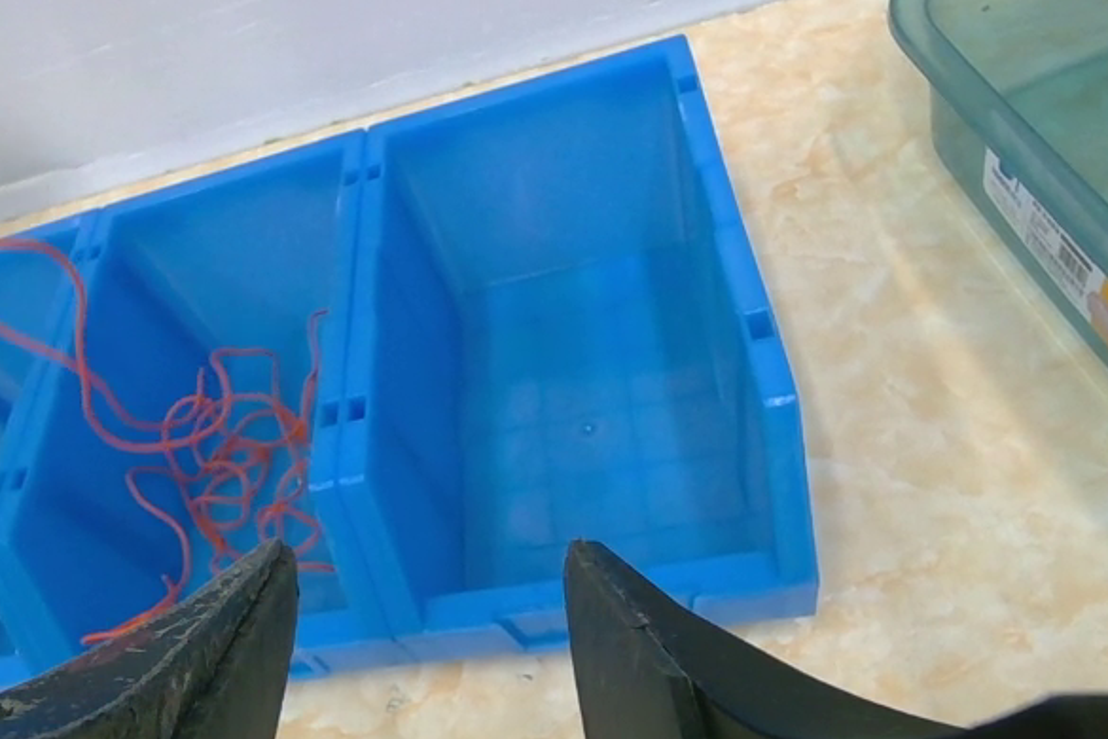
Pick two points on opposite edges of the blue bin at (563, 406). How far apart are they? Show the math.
Physical size ≈ 15.1 cm
Opposite edges: (345, 379), (773, 321)
Size in pixels = √((773 − 345)² + (379 − 321)²) = 432 px
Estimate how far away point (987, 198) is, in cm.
37.1
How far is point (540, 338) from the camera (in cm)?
43.6
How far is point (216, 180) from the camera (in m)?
0.412
